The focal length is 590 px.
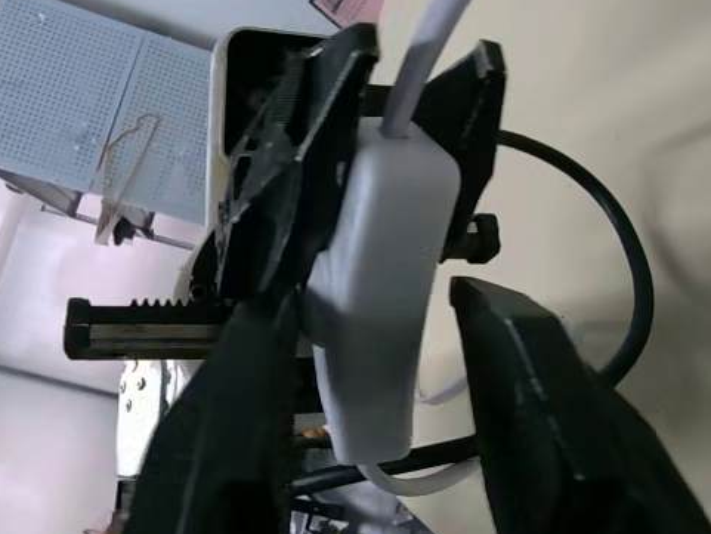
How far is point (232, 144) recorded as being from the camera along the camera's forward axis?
0.16 metres

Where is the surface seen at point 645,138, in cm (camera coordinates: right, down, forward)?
(10.6, -4.7, 21.7)

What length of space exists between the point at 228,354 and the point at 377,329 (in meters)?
0.02

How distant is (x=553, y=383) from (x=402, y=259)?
0.079ft

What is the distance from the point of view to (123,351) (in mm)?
119

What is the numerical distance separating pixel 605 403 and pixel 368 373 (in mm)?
33

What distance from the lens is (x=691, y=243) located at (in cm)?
18.7

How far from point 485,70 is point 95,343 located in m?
0.09

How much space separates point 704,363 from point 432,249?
0.432 ft

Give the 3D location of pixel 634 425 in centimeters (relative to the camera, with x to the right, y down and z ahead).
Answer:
(3.1, 1.8, 6.7)

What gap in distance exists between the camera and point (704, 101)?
19.7 cm

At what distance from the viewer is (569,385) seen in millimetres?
68

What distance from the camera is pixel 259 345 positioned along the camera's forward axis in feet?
0.23

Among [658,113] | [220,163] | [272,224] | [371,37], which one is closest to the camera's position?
[371,37]

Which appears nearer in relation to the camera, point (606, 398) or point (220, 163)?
point (606, 398)

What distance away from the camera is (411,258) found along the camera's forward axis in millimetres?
79

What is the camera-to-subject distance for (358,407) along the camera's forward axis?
0.09m

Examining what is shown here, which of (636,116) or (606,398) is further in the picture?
(636,116)

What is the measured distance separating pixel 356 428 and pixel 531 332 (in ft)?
0.11

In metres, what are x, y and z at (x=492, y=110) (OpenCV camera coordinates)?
(0.019, -0.021, 0.080)

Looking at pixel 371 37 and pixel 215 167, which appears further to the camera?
pixel 215 167

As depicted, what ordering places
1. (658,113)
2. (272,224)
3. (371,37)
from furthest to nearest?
(658,113), (272,224), (371,37)

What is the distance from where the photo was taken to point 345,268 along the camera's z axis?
0.261ft
